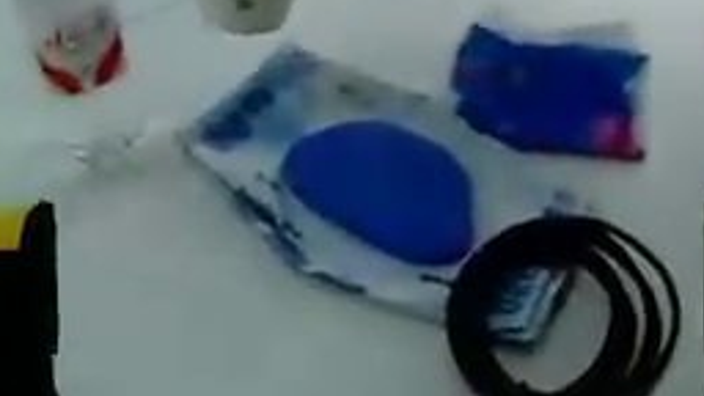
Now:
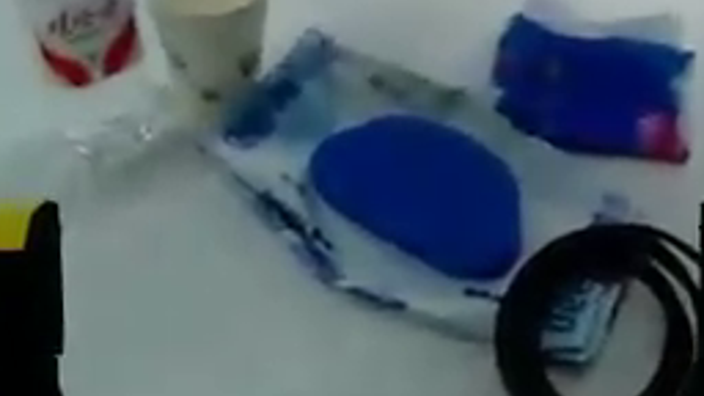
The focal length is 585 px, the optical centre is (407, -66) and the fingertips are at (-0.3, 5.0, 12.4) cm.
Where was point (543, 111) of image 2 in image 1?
[499, 113]
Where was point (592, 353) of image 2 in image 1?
[535, 333]
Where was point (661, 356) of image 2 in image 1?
[605, 337]
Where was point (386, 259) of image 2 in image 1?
[349, 248]
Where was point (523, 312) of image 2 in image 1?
[473, 296]
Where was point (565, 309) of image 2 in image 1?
[512, 294]
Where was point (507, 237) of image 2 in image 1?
[460, 229]
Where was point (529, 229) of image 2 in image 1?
[481, 221]
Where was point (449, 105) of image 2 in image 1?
[412, 110]
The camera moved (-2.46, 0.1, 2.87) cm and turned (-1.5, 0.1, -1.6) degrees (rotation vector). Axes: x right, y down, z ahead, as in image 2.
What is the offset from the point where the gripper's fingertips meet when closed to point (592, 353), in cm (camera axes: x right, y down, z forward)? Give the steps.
Match in image 1: (535, 333)
Lens distortion: too large to triangulate
Depth by eye: about 19.3 cm
Right of the camera: about 7.9 cm
Down from the camera: about 17.8 cm
Offset = (right, down, depth) - fingertips = (7.9, 17.8, 19.3) - (-0.3, 5.0, 12.4) = (8.2, 12.8, 6.9) cm
Between the fingers? no
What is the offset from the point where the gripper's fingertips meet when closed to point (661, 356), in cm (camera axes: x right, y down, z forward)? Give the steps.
Match in image 1: (605, 337)
Lens distortion: too large to triangulate
Depth by eye: about 18.9 cm
Right of the camera: about 11.2 cm
Down from the camera: about 18.5 cm
Offset = (right, down, depth) - fingertips = (11.2, 18.5, 18.9) - (-0.3, 5.0, 12.4) = (11.5, 13.5, 6.5) cm
Between the fingers? no
